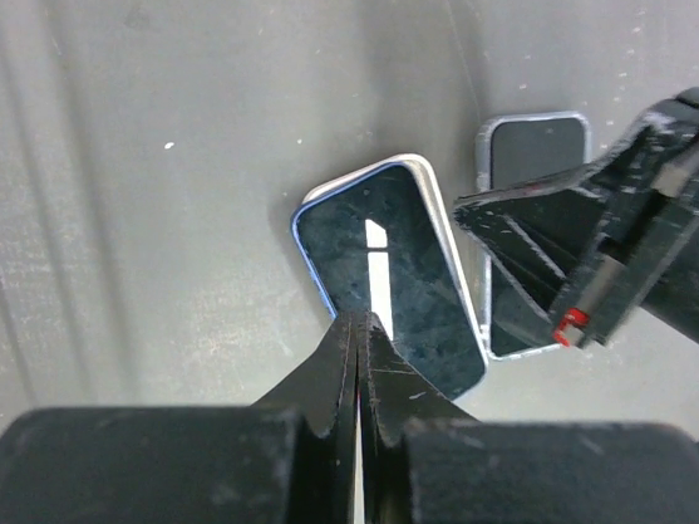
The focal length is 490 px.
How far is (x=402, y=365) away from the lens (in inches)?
3.92

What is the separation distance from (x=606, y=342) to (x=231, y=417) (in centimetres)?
19.6

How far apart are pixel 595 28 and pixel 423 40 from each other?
0.12m

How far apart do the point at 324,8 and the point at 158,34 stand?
8.0 cm

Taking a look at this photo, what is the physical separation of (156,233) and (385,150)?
0.415 ft

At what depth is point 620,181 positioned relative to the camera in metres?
0.18

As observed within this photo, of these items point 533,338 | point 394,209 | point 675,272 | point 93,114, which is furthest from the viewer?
point 533,338

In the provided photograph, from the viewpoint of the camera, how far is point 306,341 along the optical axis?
277 millimetres

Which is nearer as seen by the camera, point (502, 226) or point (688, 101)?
point (688, 101)

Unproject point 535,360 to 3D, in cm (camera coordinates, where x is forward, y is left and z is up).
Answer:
(33.4, -12.7, -6.7)

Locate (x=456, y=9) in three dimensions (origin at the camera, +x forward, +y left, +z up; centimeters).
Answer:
(26.4, -5.8, 13.7)

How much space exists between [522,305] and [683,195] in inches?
6.51

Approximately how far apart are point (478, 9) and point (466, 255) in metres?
0.14

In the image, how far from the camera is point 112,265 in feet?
0.77

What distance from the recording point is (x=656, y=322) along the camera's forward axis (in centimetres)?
36.6

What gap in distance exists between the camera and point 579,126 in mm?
292

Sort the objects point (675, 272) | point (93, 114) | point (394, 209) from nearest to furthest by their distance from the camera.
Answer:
point (675, 272), point (93, 114), point (394, 209)

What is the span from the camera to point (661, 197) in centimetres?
16.9

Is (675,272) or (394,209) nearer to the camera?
(675,272)

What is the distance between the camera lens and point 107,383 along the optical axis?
246 mm

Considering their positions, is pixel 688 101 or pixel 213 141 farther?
pixel 213 141

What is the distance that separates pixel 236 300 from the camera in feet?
0.85

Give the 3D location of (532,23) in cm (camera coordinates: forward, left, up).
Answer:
(28.1, -10.6, 13.8)
